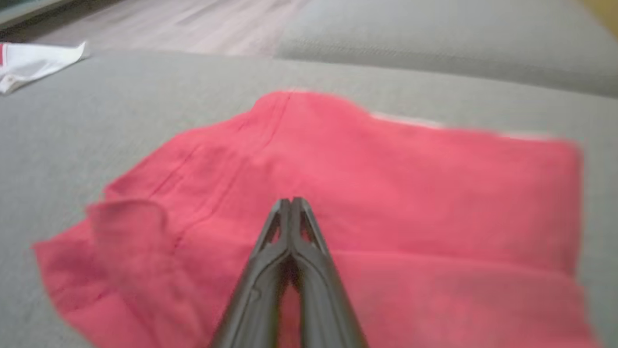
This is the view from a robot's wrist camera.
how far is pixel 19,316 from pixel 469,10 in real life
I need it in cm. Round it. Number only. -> 62
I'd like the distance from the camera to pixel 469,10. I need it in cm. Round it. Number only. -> 47
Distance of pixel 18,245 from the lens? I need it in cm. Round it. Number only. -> 14
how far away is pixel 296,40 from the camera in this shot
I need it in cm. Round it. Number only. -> 48
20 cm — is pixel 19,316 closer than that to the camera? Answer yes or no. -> Yes
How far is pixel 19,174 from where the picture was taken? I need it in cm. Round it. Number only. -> 18
